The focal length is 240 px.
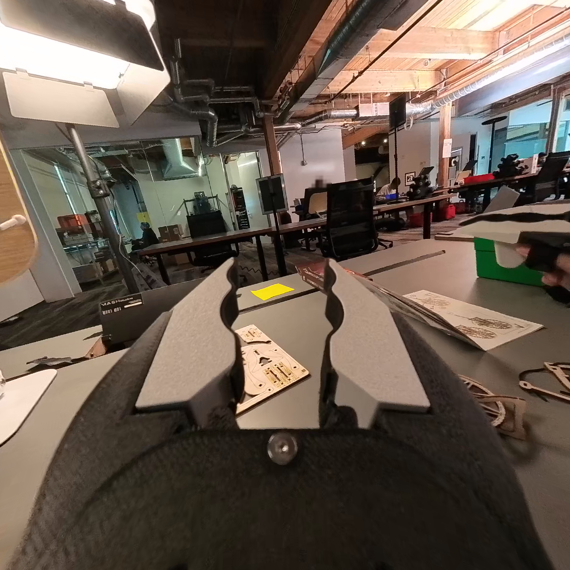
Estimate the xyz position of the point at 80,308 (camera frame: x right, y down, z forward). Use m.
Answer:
(-2.892, 0.338, 3.384)

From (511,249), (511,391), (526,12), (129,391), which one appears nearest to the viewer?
(129,391)

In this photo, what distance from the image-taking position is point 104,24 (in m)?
0.327

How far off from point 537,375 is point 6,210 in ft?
1.840

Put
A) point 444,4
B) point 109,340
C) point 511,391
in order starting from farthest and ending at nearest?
point 444,4 → point 109,340 → point 511,391

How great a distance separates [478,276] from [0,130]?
19.595 feet

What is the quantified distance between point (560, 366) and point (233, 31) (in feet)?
14.508

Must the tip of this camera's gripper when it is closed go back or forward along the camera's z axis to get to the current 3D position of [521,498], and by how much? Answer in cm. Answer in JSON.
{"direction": "back", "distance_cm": 10.5}

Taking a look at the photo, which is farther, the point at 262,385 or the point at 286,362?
the point at 286,362

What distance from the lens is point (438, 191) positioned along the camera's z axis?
15.536ft

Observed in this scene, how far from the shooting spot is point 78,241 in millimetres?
4644

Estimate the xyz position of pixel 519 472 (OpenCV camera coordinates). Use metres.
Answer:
(0.141, 0.113, 0.144)

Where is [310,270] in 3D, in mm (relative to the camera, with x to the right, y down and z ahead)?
(63, -35, 589)

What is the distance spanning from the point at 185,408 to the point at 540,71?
779.3 cm

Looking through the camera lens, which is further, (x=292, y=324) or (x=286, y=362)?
(x=292, y=324)

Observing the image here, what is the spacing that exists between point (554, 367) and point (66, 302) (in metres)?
5.290

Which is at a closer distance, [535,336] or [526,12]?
[535,336]

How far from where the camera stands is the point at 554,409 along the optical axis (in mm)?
178

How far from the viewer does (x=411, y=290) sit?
427 millimetres

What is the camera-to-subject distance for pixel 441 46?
4310 mm

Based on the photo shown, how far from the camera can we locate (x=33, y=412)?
274mm

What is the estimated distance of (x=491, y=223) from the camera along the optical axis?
0.284 m

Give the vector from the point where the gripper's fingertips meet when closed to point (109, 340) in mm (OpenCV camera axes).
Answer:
(-346, 124, 318)

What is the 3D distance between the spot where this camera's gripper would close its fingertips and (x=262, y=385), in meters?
0.158

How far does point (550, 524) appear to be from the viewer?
121 millimetres

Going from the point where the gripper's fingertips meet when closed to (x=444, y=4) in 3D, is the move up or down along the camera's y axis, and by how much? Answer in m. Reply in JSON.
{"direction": "up", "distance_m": 4.249}

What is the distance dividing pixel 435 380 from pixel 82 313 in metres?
4.138
